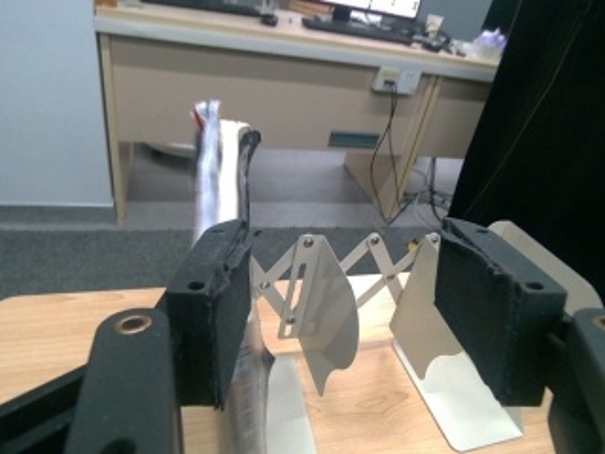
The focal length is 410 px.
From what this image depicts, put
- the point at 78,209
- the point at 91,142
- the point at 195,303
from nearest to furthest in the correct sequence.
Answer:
the point at 195,303
the point at 91,142
the point at 78,209

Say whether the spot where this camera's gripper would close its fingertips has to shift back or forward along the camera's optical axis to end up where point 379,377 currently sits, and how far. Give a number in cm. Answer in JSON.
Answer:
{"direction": "forward", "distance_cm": 33.1}

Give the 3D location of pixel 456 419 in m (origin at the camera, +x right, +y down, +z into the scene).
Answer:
(0.156, 0.195, 0.414)

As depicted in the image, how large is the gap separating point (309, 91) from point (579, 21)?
884 mm

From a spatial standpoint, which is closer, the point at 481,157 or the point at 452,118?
the point at 481,157

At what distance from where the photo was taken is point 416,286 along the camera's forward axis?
1.396 ft

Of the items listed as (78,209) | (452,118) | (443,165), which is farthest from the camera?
(443,165)

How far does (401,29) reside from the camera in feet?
5.929

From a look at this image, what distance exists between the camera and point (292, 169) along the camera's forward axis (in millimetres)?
2224

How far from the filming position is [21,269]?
4.251ft

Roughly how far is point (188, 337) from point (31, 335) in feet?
1.389

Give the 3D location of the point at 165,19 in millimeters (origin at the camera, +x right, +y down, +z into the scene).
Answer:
(-421, -636, 1244)

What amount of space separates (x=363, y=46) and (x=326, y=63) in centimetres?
15.2

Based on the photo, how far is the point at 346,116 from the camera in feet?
5.225

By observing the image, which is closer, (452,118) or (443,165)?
(452,118)

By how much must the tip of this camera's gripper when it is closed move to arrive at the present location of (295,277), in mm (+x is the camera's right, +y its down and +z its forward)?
(-16, 41, 276)

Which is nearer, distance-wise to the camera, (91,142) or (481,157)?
(91,142)

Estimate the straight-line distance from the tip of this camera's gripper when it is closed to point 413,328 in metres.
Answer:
0.355

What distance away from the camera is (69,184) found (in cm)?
145.8

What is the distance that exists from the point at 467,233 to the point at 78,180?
1617 millimetres

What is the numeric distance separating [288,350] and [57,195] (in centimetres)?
137.1

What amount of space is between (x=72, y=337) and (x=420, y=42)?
1711 millimetres

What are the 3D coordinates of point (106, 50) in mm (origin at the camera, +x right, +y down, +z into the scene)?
(-599, -542, 1240)

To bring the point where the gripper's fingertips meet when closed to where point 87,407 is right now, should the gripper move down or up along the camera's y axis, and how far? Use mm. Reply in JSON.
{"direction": "down", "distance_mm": 18}

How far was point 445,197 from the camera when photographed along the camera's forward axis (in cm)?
208.0

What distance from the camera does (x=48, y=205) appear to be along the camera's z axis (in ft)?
4.881

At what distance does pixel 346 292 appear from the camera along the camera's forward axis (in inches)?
13.00
